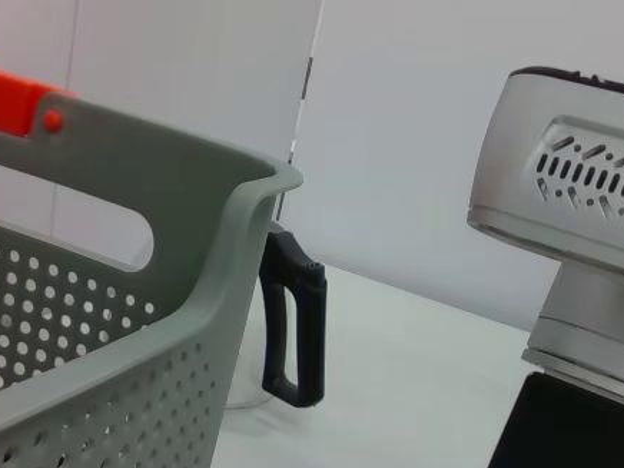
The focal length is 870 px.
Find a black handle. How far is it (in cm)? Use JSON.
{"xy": [288, 268], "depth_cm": 51.9}
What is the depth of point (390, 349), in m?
0.748
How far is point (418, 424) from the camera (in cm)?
61.5
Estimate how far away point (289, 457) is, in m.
0.527
